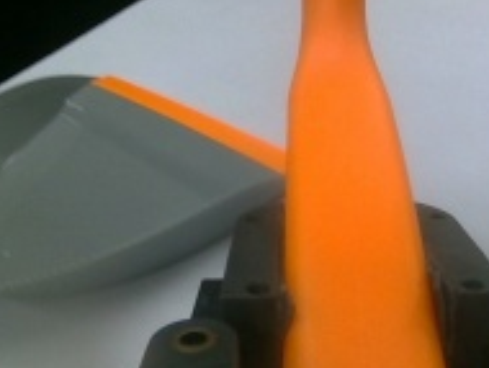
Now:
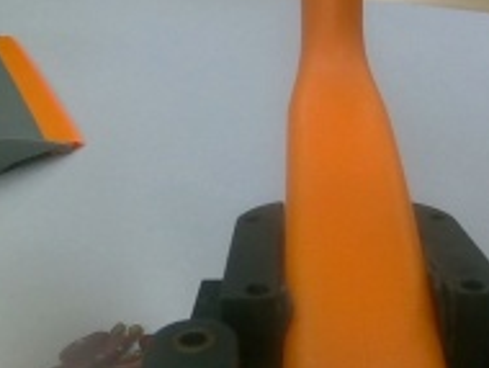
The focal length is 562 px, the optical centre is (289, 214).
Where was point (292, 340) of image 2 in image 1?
moved
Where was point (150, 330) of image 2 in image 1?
out of view
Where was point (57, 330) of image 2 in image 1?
out of view
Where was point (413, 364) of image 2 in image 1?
moved
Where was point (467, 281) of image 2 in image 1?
on the gripper
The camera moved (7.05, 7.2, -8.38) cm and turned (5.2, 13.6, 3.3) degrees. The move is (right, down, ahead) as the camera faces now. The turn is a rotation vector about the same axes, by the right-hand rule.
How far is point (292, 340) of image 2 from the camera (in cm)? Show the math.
Match in image 1: it moved, so can't triangulate
Depth by eye ≈ 8.0 cm
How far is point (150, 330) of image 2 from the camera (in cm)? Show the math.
Match in image 1: out of view, so can't triangulate
Depth by eye ≈ 18.7 cm
